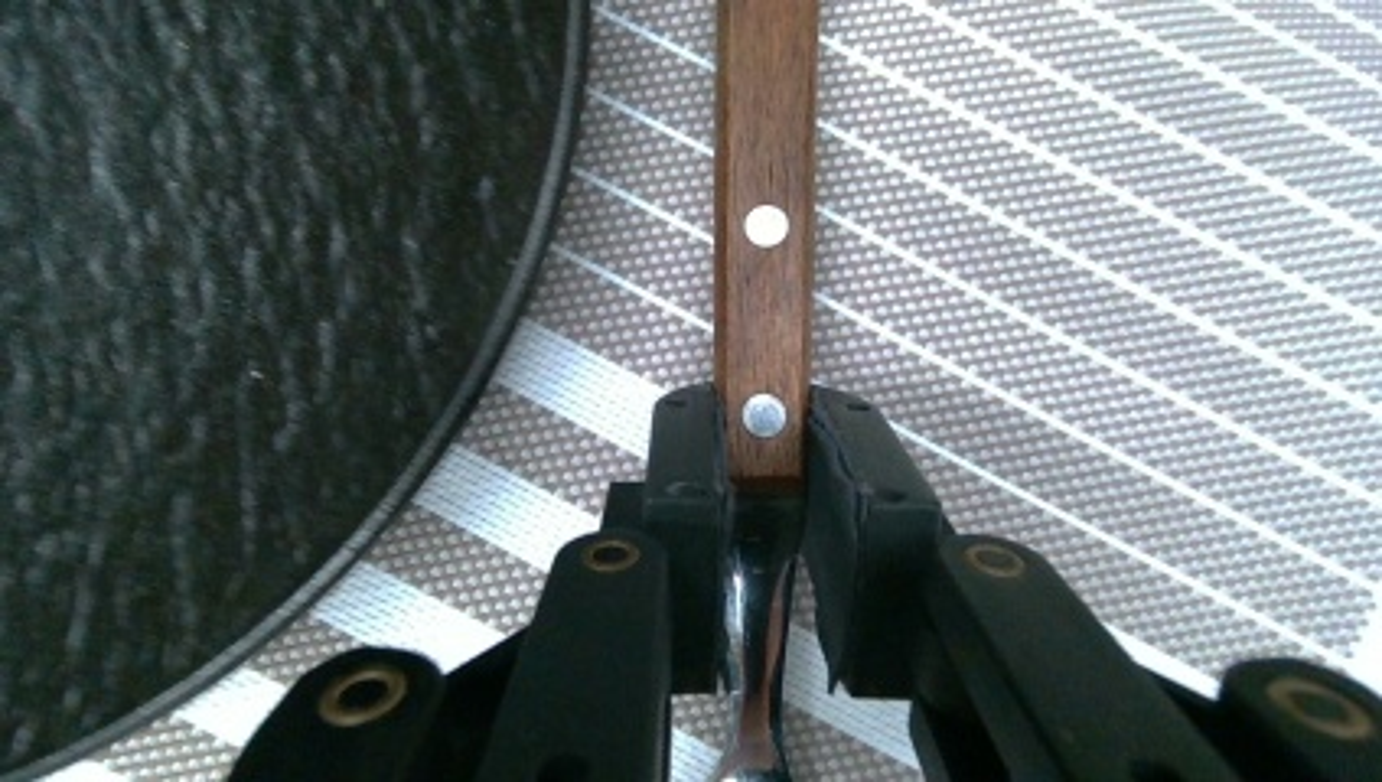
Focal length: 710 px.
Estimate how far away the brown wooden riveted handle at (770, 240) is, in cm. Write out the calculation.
Physical size ≈ 1.2 cm
Opposite edges: (716, 240), (810, 241)
Size in the image = √((810 - 716)² + (241 - 240)²) = 94 px
Depth = focal length × physical size / size in the image = 710 × 1.2 / 94 = 9.1 cm
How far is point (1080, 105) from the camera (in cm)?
11.6
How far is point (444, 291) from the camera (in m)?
0.09
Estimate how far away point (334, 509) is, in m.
0.09
